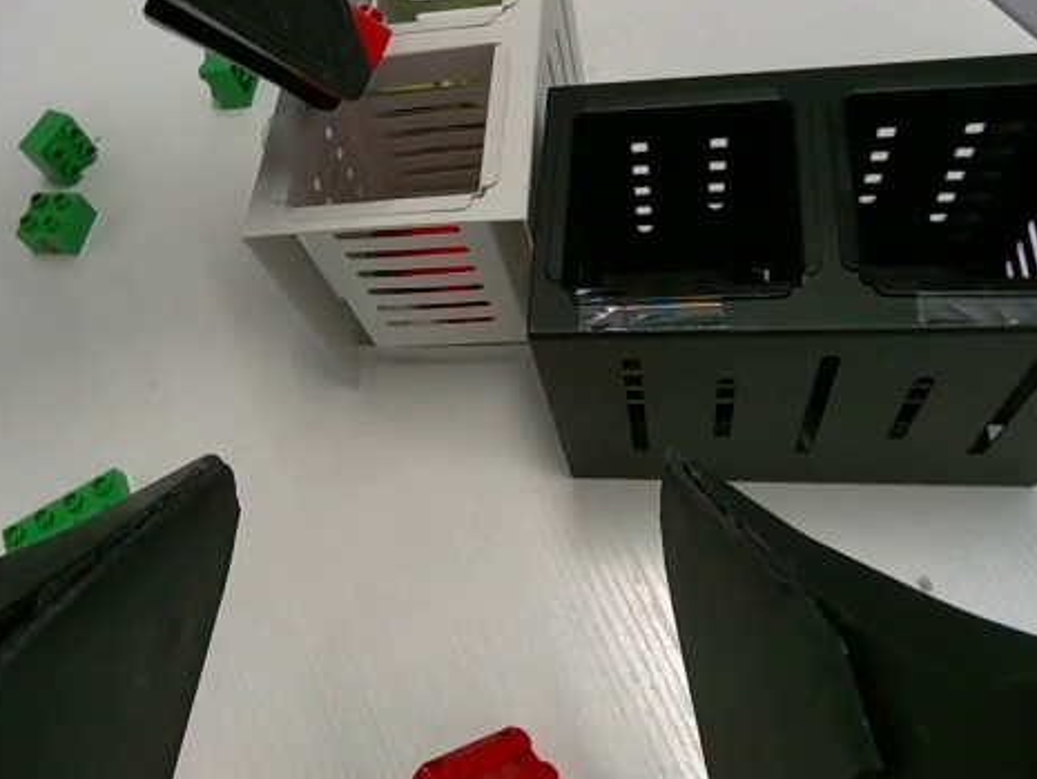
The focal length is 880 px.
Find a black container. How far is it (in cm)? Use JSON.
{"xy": [962, 306], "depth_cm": 25.3}
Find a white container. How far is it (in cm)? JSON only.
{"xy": [386, 217], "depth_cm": 31.0}
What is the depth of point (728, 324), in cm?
26.5
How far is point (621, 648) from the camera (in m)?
0.354
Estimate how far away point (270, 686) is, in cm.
37.5
